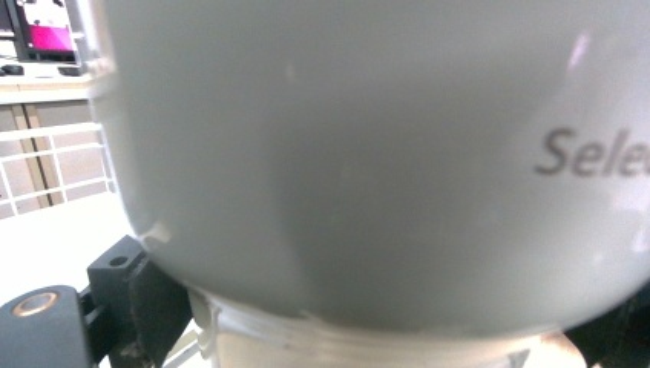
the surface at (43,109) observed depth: 1.20 meters
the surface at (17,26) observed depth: 1.31 meters
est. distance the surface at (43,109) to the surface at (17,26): 0.41 meters
